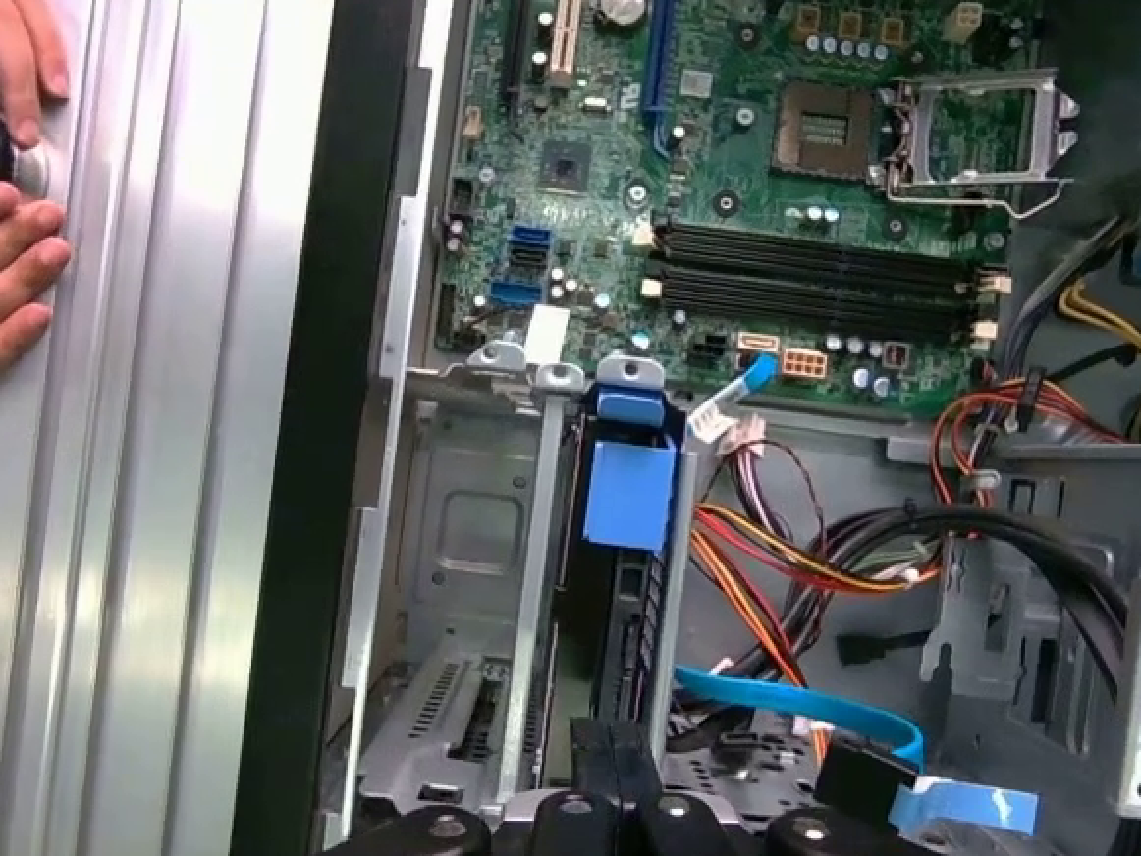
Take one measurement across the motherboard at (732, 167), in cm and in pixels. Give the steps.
Actual span ≈ 24.9 cm
Endpoints: (458, 135), (1049, 204)
Span in the image = √((1049 − 458)² + (204 − 135)²) = 595 px
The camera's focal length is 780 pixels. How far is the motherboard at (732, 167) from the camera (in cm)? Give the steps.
Depth = focal length × actual span ÷ span in the image = 780 × 24.9 ÷ 595 = 32.6 cm
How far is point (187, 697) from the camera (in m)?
0.358
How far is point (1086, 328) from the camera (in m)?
0.349
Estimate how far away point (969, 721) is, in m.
0.325
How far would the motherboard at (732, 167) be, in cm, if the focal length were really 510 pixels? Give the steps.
Depth = focal length × actual span ÷ span in the image = 510 × 24.9 ÷ 595 = 21.3 cm
